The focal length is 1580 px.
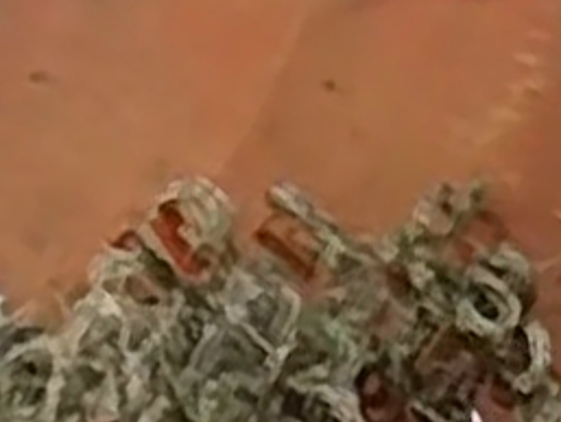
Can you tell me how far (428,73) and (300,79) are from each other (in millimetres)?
45

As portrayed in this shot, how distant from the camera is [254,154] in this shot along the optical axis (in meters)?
0.535

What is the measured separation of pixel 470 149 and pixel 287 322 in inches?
5.01

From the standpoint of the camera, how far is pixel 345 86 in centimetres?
55.1

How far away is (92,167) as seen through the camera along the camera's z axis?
53.5cm

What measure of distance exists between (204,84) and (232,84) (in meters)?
0.010

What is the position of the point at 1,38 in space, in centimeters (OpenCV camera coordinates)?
(-10.1, -6.3, 58.7)

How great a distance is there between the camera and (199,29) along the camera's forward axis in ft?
1.906

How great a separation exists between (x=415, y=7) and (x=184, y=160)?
0.104 metres

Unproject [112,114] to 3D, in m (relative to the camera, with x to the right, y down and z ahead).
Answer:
(-0.057, -0.033, 0.554)

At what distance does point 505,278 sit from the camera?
0.464 metres

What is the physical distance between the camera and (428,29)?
1.836 ft

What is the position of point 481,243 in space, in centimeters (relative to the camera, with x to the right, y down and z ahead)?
(6.1, 1.0, 47.8)

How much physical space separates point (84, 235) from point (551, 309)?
5.89 inches

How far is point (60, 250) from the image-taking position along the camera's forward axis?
507 mm

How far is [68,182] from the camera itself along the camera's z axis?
531 mm

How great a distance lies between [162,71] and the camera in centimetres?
56.7
